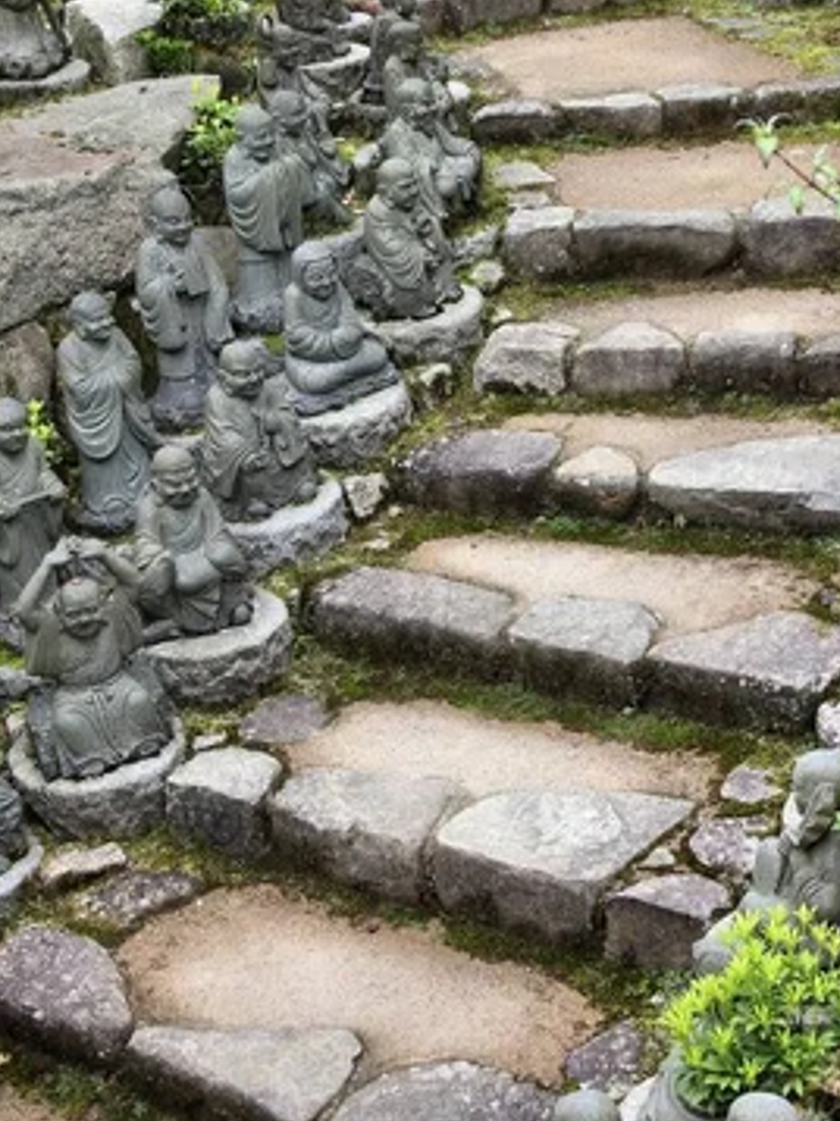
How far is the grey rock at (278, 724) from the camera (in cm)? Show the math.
Edges: (240, 721), (327, 721)
Actual size ≈ 36.8 cm
Size in pixels = 327 − 240 = 87 px
Focal length ≈ 2030 px
Distance from the camera = focal length × actual size / size in pixels = 2030 × 36.8 / 87 = 858.7 cm
